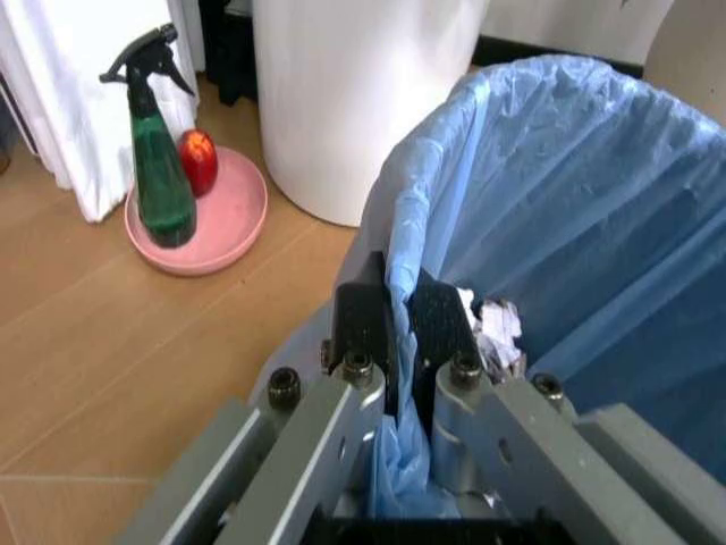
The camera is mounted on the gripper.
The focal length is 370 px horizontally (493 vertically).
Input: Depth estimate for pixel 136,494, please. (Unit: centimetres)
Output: 40.1 centimetres
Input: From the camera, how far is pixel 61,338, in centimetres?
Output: 47.1 centimetres
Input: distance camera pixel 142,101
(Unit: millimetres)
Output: 449 millimetres
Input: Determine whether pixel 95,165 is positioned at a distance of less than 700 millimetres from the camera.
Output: Yes
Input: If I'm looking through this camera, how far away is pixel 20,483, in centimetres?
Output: 39.1 centimetres
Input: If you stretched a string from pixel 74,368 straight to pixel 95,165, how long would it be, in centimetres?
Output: 21.7 centimetres
